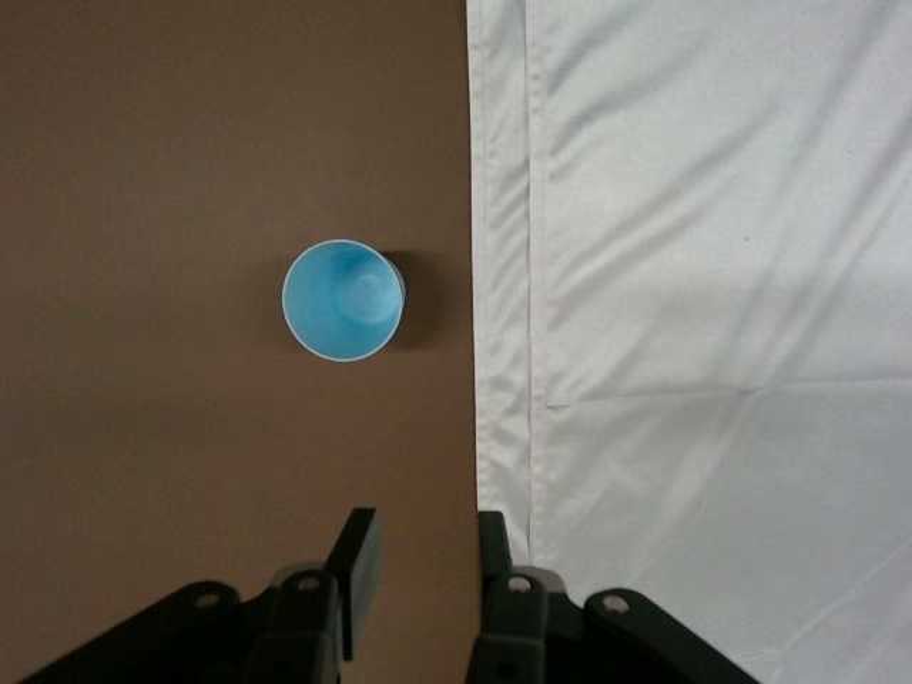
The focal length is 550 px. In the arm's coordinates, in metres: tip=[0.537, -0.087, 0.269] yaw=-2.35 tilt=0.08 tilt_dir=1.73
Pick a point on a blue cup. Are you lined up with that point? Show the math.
Blue cup: pixel (344, 292)
Going straight down, the gripper lands at: (464, 373)
Error right in the image ~ -0.092 m
Error up in the image ~ 0.066 m
Image right, in the arm's axes = (cos(yaw), sin(yaw)) = (cos(-2.35), sin(-2.35)) = (-0.703, -0.711)
Image up, in the arm's axes = (-sin(yaw), cos(yaw)) = (0.711, -0.703)
Move = error right * image right + error up * image up = -0.092 * (-0.703, -0.711) + 0.066 * (0.711, -0.703) = (0.112, 0.019) m
Goal = tip + move = (0.537, -0.087) + (0.112, 0.019) = (0.649, -0.068) m
Length of the move = sqrt(0.112**2 + 0.019**2) = 0.114 m
Lined up (within 0.02 m)? 0.114 >= 0.02, so no
